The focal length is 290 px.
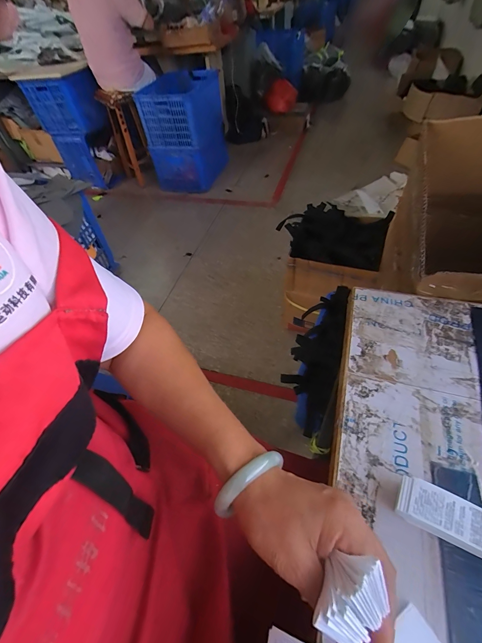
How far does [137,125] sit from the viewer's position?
211.6cm

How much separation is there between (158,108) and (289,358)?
5.707 ft

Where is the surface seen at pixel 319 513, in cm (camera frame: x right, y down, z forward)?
(5.4, 13.2, 20.0)

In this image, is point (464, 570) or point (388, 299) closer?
point (464, 570)

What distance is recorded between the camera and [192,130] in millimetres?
1874

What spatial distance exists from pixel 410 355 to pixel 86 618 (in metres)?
0.393

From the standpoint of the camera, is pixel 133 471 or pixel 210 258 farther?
pixel 210 258

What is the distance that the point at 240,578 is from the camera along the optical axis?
1.000 feet

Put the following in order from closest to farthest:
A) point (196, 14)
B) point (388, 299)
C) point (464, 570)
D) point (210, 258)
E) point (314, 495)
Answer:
point (314, 495) → point (464, 570) → point (388, 299) → point (210, 258) → point (196, 14)

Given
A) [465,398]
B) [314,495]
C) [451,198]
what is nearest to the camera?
[314,495]

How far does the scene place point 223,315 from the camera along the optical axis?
144.4 cm

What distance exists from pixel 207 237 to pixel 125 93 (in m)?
1.029

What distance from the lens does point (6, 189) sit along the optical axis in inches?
7.49

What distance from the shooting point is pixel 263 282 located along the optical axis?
1.561m

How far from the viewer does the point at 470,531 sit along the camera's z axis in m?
0.232

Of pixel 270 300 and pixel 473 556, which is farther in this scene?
pixel 270 300

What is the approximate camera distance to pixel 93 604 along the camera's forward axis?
200 millimetres

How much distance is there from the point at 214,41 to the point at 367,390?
236.5 cm

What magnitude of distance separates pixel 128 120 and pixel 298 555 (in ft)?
8.569

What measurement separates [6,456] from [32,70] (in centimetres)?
279.7

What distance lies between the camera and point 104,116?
2.189 meters

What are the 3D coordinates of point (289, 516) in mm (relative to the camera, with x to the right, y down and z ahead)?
(34, 135, 202)

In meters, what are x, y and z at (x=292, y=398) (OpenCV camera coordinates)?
(0.204, 0.303, 1.148)
